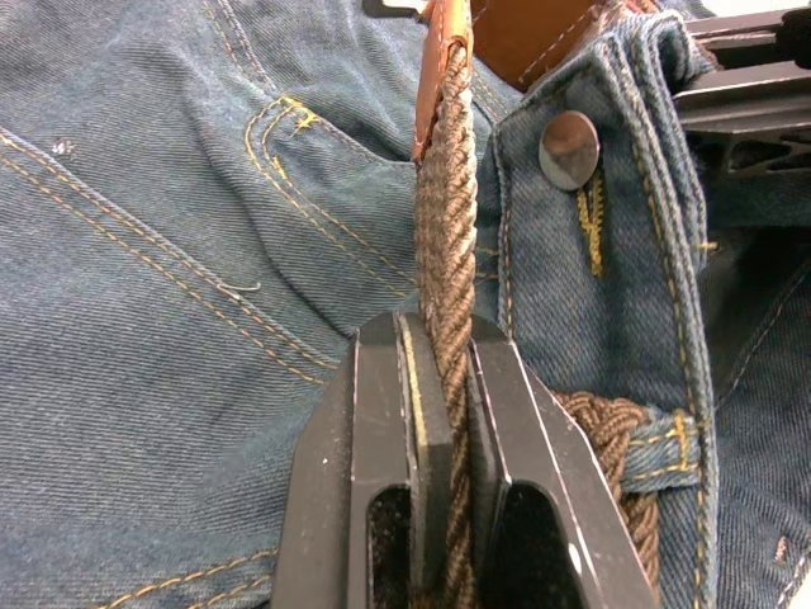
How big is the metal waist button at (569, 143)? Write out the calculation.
Actual size ≈ 1.6 cm
Edges: (569, 111), (569, 190)
Size in pixels = 190 - 111 = 79 px
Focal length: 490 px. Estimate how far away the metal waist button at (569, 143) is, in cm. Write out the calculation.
Depth = focal length · actual size / size in pixels = 490 · 1.6 / 79 = 9.9 cm
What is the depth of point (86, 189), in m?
0.151
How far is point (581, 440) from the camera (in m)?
0.063
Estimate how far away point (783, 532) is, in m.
0.107
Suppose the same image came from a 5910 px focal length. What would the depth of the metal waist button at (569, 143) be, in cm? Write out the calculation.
Depth = focal length · actual size / size in pixels = 5910 · 1.6 / 79 = 119.7 cm
